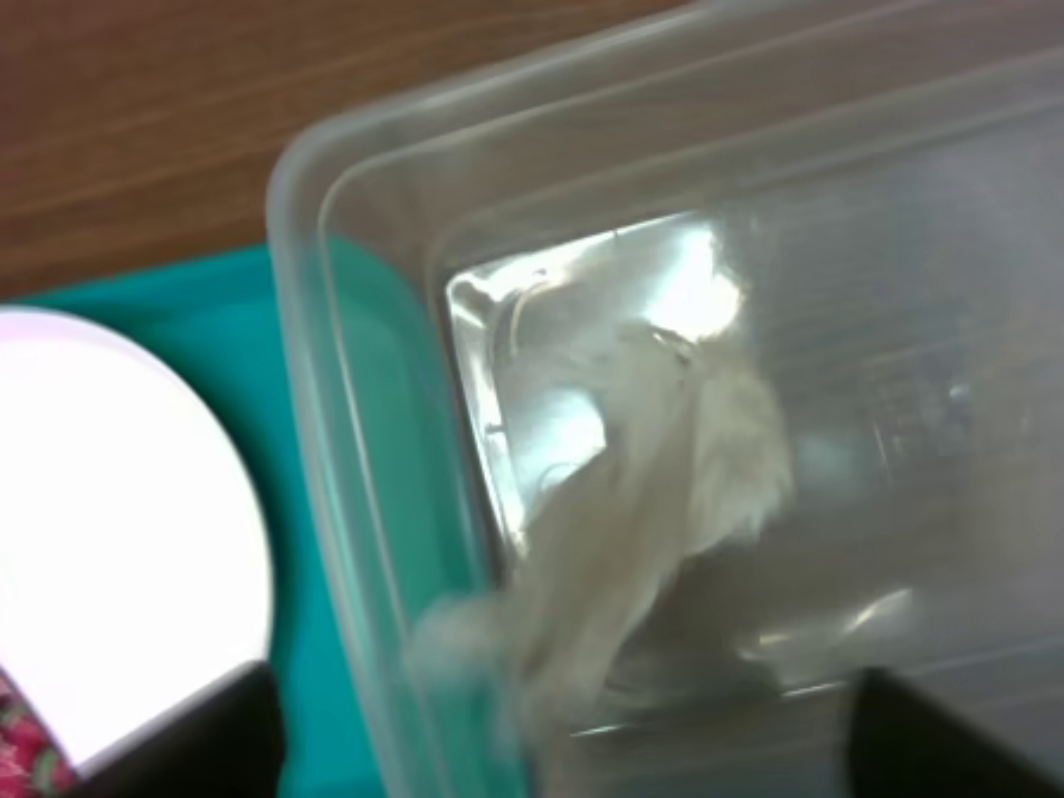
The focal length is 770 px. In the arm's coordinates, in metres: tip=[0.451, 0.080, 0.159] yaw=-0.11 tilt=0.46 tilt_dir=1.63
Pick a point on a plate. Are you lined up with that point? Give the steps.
Plate: at (39, 454)
Spot straight below the gripper: (605, 543)
Gap right in the picture ≈ -0.200 m
Gap up in the picture ≈ 0.028 m
Picture right, in the arm's axes = (cos(yaw), sin(yaw)) = (cos(-0.11), sin(-0.11)) = (0.994, -0.110)
Picture up, in the arm's axes = (-sin(yaw), cos(yaw)) = (0.110, 0.994)
Move = gap right × picture right + gap up × picture up = -0.200 × (0.994, -0.110) + 0.028 × (0.110, 0.994) = (-0.196, 0.050) m
Goal = tip + move = (0.451, 0.080) + (-0.196, 0.050) = (0.255, 0.130) m
Distance to move = √((-0.196)² + 0.050²) = 0.202 m
Lined up (within 0.02 m)? 0.202 ≥ 0.02, so no
